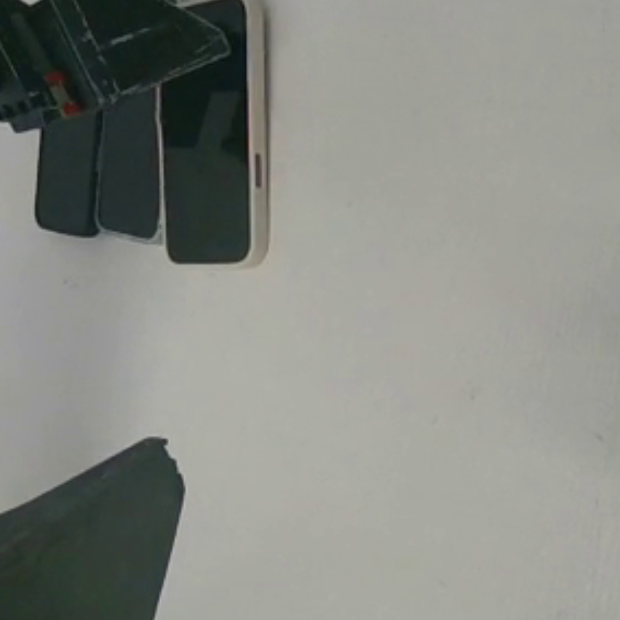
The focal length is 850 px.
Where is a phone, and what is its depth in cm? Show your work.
Location: (215, 103)
Edges: (213, 1), (213, 265)
Span in the image = 265 - 1 = 264 px
True span ~ 14.9 cm
Distance = focal length * true span / span in the image = 850 * 14.9 / 264 = 48.0 cm
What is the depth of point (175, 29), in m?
0.404
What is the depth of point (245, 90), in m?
0.466
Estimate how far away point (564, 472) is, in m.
0.365
